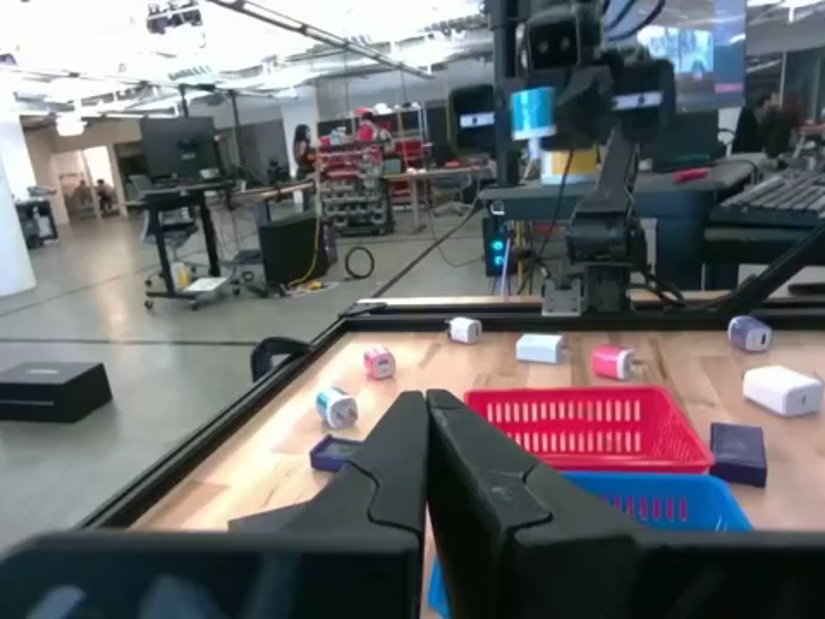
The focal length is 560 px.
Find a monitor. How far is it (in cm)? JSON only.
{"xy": [176, 138], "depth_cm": 373.8}
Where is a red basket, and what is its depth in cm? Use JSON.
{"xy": [593, 429], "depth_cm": 44.1}
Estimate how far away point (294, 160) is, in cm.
509.0
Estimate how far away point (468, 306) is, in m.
0.831
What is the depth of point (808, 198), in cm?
91.8
